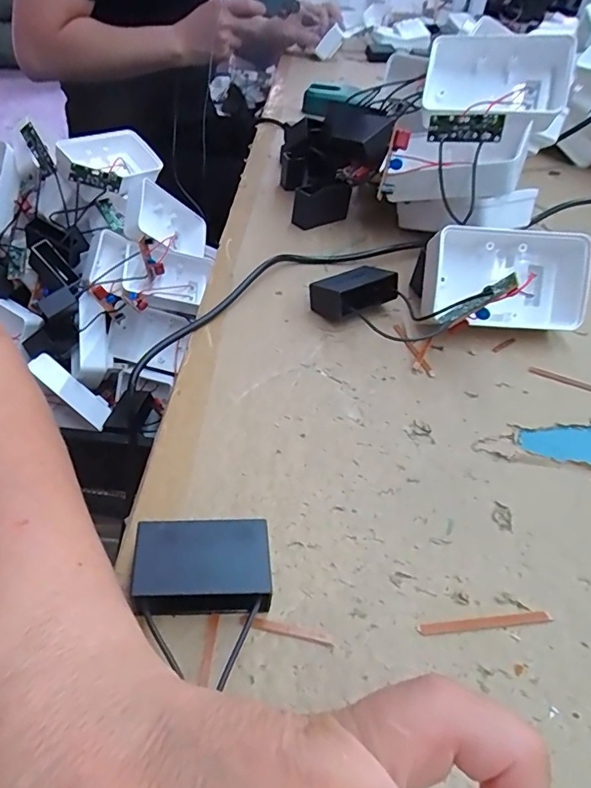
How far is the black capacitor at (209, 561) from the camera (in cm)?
17.9
